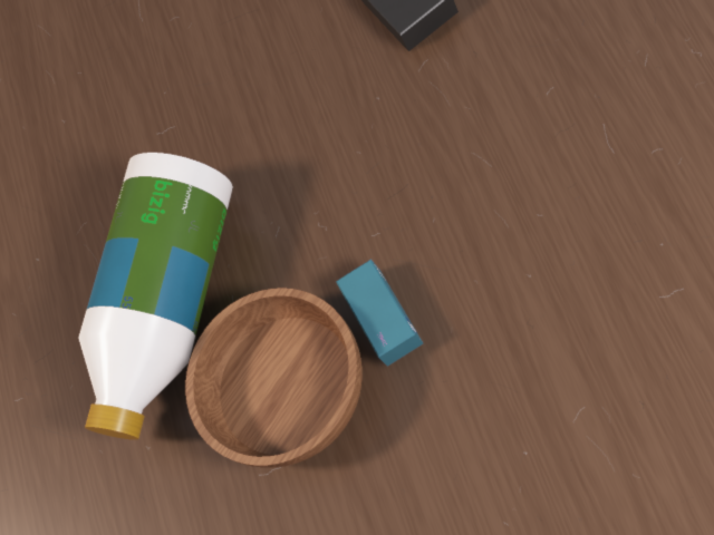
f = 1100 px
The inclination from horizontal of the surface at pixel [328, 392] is 0 deg.
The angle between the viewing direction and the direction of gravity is 28 deg.
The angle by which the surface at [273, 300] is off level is 82 deg.
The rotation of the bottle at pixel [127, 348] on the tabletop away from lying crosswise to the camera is 78 deg.
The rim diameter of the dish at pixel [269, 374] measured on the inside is 4 inches.
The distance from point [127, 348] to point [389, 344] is 6 inches.
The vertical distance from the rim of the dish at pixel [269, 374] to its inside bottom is 1 inch.
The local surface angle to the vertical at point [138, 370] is 37 deg.
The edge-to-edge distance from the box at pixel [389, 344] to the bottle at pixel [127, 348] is 3 inches.
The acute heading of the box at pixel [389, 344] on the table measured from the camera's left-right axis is 62 deg.
